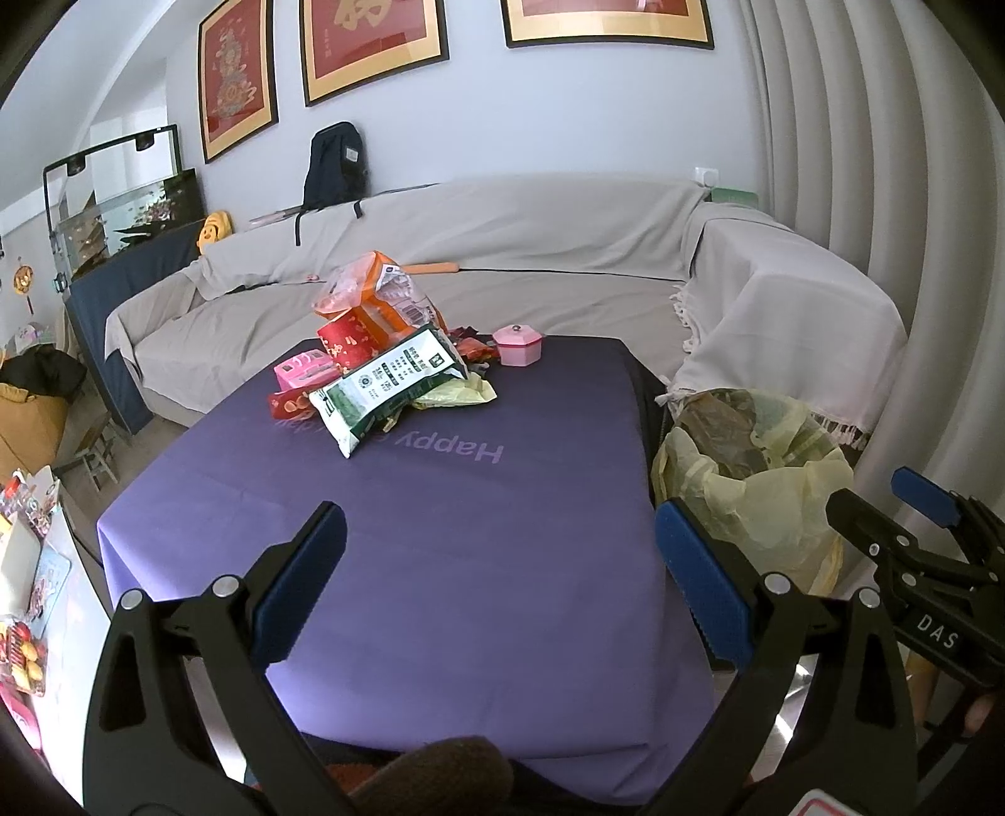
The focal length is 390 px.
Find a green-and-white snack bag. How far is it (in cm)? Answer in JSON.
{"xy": [390, 383], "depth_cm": 39.3}
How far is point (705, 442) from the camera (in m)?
0.36
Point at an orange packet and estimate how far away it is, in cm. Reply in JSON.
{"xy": [377, 295], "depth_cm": 40.6}
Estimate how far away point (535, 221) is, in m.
1.03
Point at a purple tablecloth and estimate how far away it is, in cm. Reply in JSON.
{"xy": [440, 565], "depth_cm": 25.4}
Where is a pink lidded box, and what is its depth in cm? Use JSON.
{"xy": [517, 346], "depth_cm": 50.0}
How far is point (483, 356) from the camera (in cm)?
49.9
